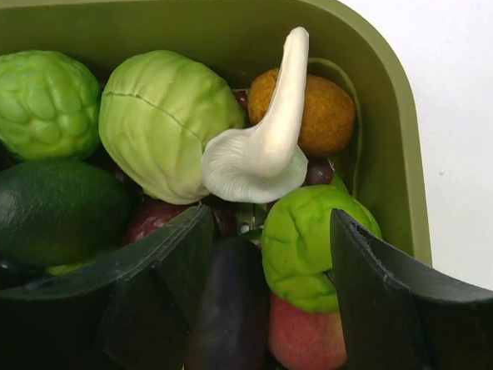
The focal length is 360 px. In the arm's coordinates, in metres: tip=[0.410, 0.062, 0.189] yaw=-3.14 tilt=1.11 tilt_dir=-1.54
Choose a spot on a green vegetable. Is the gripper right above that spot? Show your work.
Green vegetable: pixel (296, 226)
Where the gripper would land: (276, 222)
Gap right in the image: about 0.011 m
Gap up in the image: about -0.002 m
Image right, in the arm's axes = (cos(yaw), sin(yaw)) = (cos(-3.14), sin(-3.14)) = (-1.000, -0.002)
Image up, in the arm's axes = (-sin(yaw), cos(yaw)) = (0.002, -1.000)
Move = gap right * image right + gap up * image up = 0.011 * (-1.000, -0.002) + (-0.002) * (0.002, -1.000) = (-0.011, 0.002) m
Goal = tip + move = (0.410, 0.062) + (-0.011, 0.002) = (0.399, 0.064) m
Length of the move = sqrt((-0.011)^2 + 0.002^2) = 0.011 m
Lined up (within 0.02 m)? 0.011 < 0.02, so yes
